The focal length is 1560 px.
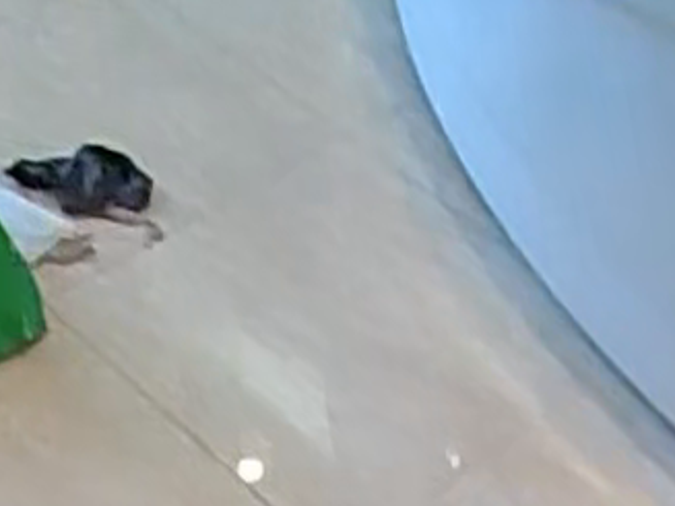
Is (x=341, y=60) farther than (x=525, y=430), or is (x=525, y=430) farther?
(x=341, y=60)

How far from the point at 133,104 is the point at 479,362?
0.937ft

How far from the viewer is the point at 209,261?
1057 millimetres

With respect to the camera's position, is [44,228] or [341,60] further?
[341,60]

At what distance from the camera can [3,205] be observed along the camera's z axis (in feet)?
3.356

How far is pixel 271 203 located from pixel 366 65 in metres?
0.167

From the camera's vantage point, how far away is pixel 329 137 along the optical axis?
1123mm

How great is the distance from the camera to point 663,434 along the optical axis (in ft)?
3.296

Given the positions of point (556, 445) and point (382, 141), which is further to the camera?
point (382, 141)

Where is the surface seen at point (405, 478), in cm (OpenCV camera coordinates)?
(4.4, 14.5, 100.7)

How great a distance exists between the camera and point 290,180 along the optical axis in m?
1.094

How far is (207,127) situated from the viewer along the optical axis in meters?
1.076

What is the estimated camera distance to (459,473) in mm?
999

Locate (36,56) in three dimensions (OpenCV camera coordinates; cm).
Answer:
(-19.8, -12.9, 102.9)

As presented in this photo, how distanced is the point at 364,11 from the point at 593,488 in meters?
0.410

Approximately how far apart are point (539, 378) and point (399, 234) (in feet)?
0.474

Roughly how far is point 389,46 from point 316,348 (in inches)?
10.47

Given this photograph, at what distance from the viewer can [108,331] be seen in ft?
3.315

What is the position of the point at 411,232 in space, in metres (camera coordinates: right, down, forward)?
(0.051, -0.014, 1.081)

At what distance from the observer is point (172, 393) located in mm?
975

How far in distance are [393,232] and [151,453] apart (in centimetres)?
24.5
